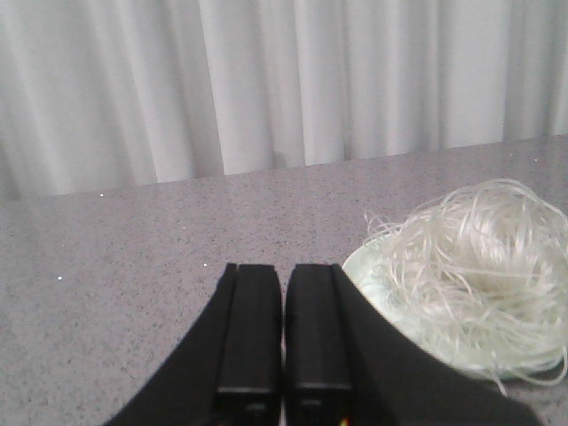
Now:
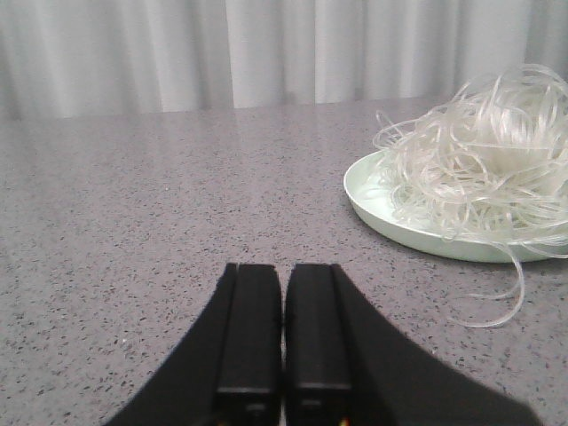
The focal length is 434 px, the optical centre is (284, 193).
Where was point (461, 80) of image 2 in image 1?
[445, 136]
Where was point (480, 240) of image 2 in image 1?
[470, 364]
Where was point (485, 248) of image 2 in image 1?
[475, 372]
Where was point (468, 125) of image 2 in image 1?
[450, 238]
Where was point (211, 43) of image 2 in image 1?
[201, 114]
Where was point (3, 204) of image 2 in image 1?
[11, 317]
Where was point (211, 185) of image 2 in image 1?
[211, 283]
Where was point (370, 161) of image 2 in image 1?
[362, 253]
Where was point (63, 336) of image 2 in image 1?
out of view
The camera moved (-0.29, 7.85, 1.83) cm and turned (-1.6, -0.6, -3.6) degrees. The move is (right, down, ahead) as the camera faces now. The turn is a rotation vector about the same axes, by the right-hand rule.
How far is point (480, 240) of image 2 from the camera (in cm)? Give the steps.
Same point in image 1: (470, 364)
Lens distortion: small
Corrected for the turn = (470, 364) rotated by (1.6, 0.6, 3.6) degrees = (463, 362)
Shift in y = 362 − 240 = 122 px
Pixels from centre = 362 − 193 = 169 px
Depth = (focal length × move down − pixels from centre × move ahead) / shift = (434 × 7.85 − 169 × 1.83) / 122 = (3406.9 − 309.27) / 122 = 3097.63 / 122 = 25.4 cm
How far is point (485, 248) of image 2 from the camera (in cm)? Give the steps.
Same point in image 1: (475, 372)
Lens distortion: small
Corrected for the turn = (475, 372) rotated by (1.6, 0.6, 3.6) degrees = (467, 370)
Shift in y = 370 − 248 = 122 px
Pixels from centre = 370 − 193 = 177 px
Depth = (focal length × move down − pixels from centre × move ahead) / shift = (434 × 7.85 − 177 × 1.83) / 122 = (3406.9 − 323.91) / 122 = 3082.99 / 122 = 25.3 cm
